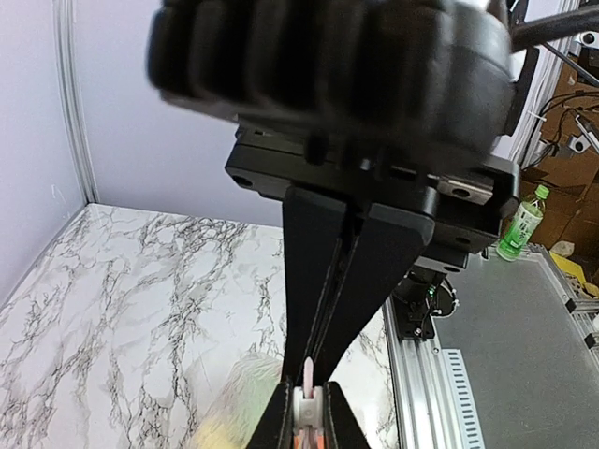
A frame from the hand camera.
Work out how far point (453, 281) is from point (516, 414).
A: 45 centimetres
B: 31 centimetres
B
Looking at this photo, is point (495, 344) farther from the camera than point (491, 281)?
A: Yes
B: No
B
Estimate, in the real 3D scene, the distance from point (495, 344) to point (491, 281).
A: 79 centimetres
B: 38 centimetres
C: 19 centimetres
C
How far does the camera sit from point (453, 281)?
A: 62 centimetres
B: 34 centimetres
A
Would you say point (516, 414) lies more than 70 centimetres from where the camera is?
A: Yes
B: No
B
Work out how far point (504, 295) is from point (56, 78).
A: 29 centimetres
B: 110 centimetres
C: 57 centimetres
B
